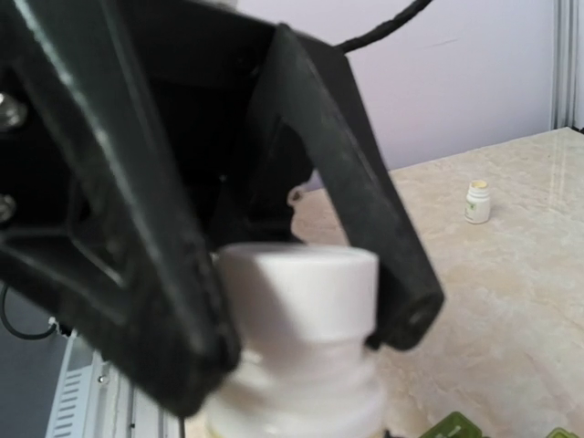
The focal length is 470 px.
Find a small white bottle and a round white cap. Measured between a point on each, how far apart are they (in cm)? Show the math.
Small white bottle: at (477, 212), depth: about 54.7 cm
Round white cap: at (313, 294), depth: about 7.2 cm
Gap in the image plane: about 23.0 cm
Depth gap = 54.7 - 7.2 = 47.5 cm
Total distance = sqrt(gap in the image plane^2 + depth gap^2) = sqrt(23.0^2 + 47.5^2) = 52.8 cm
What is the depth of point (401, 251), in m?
0.085
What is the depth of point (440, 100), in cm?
75.3
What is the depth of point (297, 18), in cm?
64.4
